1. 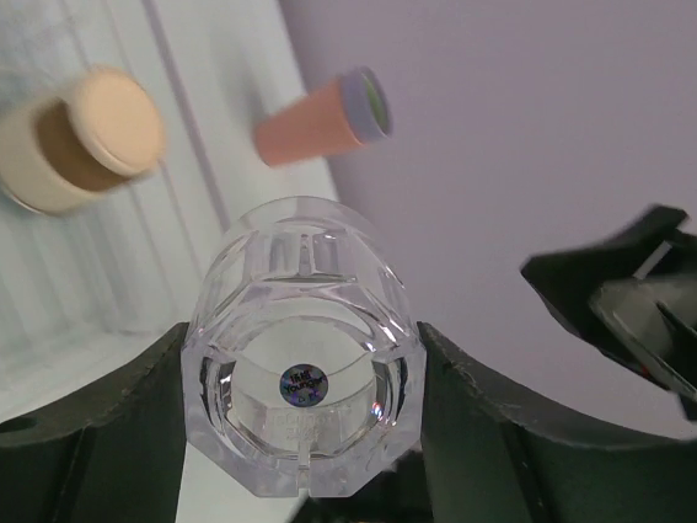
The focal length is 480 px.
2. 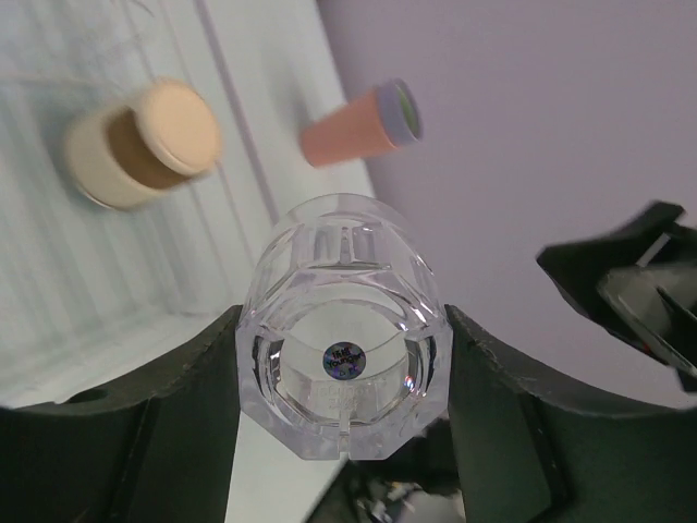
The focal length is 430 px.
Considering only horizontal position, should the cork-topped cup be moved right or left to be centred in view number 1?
Right
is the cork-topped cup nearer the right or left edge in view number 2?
Left
